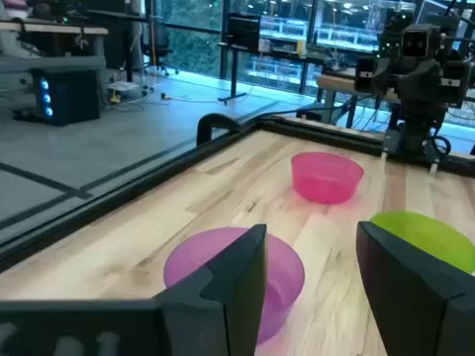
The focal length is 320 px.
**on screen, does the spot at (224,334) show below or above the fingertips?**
Below

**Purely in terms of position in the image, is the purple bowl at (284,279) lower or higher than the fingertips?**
Lower

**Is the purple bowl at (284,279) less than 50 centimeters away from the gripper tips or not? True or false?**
True

